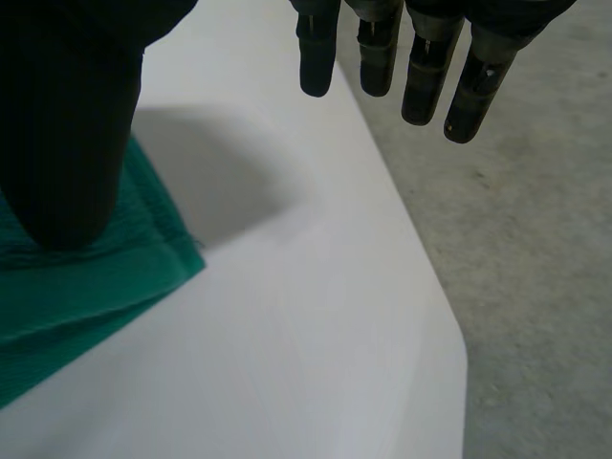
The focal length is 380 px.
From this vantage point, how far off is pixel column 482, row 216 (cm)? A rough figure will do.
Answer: 51 centimetres
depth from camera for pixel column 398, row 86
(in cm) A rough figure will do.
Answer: 50 centimetres
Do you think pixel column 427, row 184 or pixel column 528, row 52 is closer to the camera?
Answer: pixel column 528, row 52
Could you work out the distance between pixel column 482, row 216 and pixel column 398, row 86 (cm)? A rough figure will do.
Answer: 21 centimetres
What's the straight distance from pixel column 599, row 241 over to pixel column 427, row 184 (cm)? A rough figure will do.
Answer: 21 centimetres
